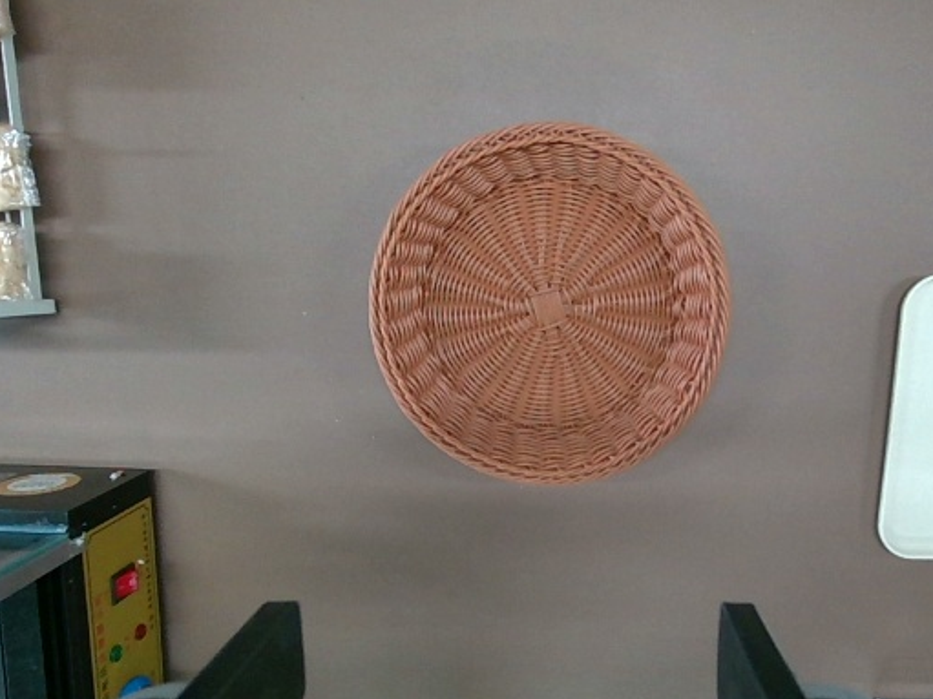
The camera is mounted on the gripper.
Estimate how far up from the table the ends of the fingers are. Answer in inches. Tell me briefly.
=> The tips are 19.0 in up.
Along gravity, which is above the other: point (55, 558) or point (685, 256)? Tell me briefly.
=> Point (55, 558) is higher.
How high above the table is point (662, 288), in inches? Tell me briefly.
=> Its height is 0.6 in.
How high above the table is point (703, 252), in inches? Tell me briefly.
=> Its height is 2.1 in.
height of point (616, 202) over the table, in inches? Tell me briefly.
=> It's 0.7 in up.
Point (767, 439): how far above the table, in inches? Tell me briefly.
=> Its height is 0.0 in.
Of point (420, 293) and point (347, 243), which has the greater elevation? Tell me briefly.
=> Point (420, 293) is higher.
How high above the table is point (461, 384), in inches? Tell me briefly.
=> Its height is 0.6 in.
